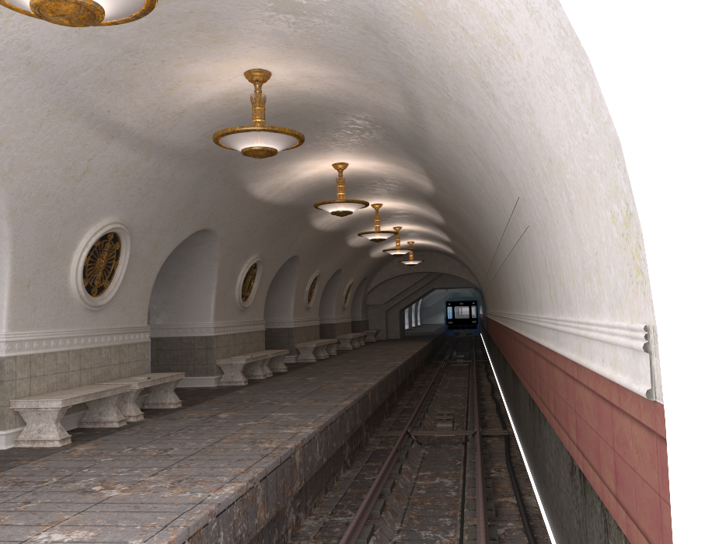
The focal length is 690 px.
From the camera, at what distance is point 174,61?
7002mm

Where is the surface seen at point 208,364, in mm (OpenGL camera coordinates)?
(-2972, -1775, -13347)

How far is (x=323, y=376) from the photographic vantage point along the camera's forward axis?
47.8 feet

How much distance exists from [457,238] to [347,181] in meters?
5.94

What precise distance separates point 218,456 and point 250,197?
21.9 feet

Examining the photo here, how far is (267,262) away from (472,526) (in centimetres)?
982

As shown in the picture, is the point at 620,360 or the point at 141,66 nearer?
the point at 620,360

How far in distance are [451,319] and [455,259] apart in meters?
12.1

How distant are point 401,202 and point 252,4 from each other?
1094 centimetres

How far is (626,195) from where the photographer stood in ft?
7.97

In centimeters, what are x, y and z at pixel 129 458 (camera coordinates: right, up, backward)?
(-222, -178, -660)

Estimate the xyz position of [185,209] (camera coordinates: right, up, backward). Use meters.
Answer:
(-2.75, 0.97, -10.70)

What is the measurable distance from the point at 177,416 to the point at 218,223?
13.0 ft

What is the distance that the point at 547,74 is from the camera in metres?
3.03

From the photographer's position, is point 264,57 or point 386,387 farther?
point 386,387

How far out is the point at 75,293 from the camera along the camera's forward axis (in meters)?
8.66

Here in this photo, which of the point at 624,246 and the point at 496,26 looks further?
the point at 496,26

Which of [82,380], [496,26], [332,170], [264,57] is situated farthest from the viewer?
[332,170]

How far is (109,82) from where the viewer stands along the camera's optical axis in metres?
6.90

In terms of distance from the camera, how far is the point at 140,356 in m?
10.4

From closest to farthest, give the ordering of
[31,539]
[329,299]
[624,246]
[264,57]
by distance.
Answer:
[624,246] < [31,539] < [264,57] < [329,299]

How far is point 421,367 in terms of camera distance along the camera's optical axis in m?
26.0

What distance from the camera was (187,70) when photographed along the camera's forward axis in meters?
7.29
